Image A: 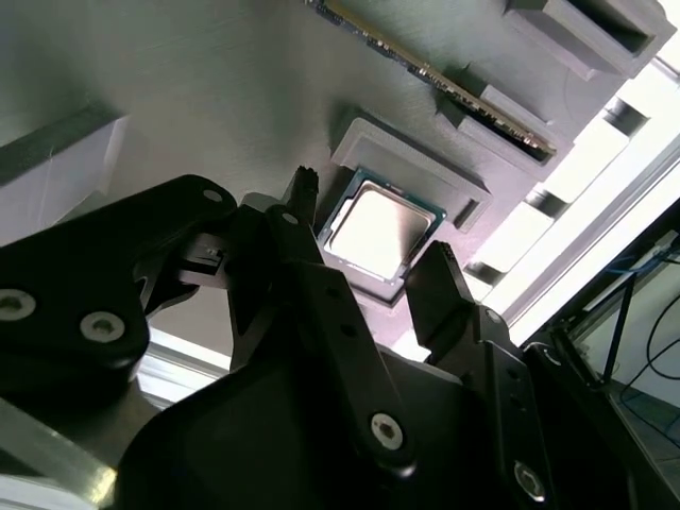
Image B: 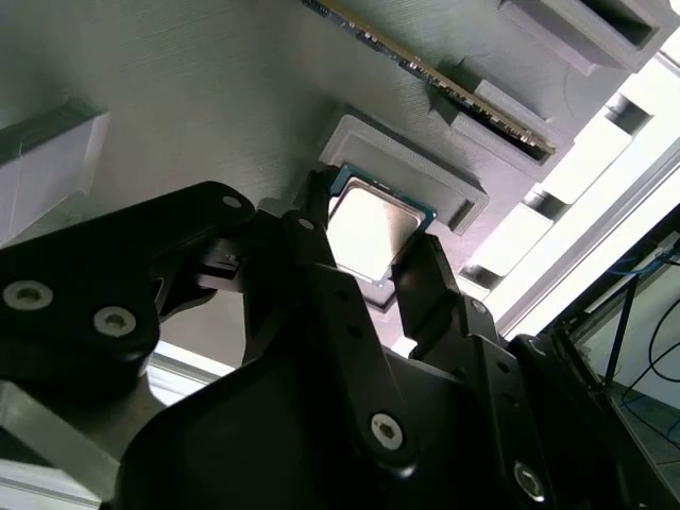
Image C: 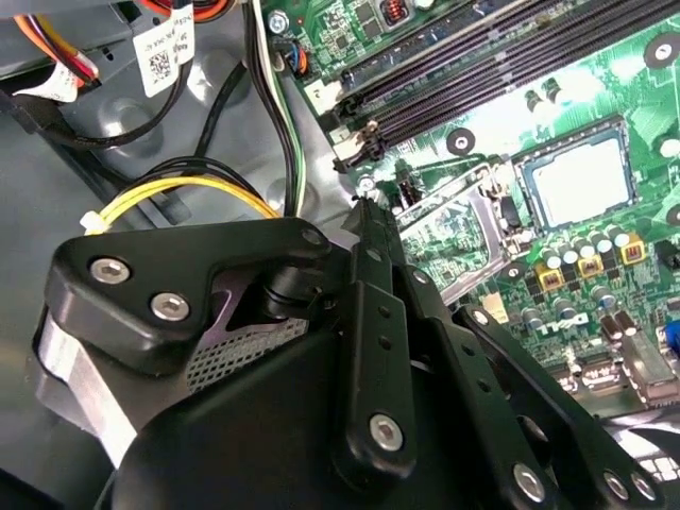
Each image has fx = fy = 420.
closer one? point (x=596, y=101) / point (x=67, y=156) Point (x=596, y=101) and point (x=67, y=156) differ in depth, and the closer of them is point (x=596, y=101).
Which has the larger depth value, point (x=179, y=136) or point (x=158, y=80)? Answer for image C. Of the pair point (x=179, y=136) and point (x=158, y=80), the one farther out is point (x=179, y=136).
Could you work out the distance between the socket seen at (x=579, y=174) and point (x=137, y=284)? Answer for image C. The segment joining the socket seen at (x=579, y=174) and point (x=137, y=284) has a length of 0.170m.
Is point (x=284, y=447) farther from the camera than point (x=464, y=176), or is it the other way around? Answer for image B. Of point (x=284, y=447) and point (x=464, y=176), the one with the larger depth is point (x=464, y=176).
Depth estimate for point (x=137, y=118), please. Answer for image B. The camera depth at point (x=137, y=118) is 0.141m.
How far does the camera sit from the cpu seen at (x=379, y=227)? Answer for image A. The cpu seen at (x=379, y=227) has a depth from the camera of 0.154m.
